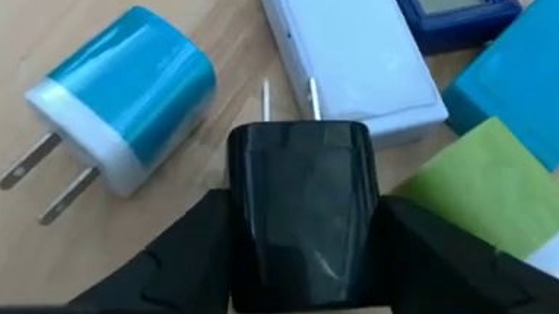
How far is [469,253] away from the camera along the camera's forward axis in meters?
0.075

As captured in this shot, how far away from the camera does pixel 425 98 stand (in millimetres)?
127

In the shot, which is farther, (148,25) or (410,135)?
(410,135)

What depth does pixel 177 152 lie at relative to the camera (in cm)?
12.7

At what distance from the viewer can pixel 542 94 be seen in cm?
13.3

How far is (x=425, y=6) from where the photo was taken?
141mm

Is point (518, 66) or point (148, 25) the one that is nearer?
point (148, 25)

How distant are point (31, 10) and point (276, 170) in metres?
0.096

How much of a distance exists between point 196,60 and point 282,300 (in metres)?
0.056

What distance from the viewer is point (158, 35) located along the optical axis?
10.6cm

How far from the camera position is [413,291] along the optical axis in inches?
3.35

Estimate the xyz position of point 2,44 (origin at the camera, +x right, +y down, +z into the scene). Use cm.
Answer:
(-8.0, -3.2, 13.1)

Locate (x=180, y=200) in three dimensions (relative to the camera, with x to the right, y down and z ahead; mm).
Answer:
(-26, 11, 124)

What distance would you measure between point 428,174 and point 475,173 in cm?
1.0

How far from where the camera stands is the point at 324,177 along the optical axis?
0.316ft

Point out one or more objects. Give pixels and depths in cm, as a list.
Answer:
- blue plug (123,95): 10.0 cm
- black plug (302,212): 9.4 cm

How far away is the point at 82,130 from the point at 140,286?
4.6cm
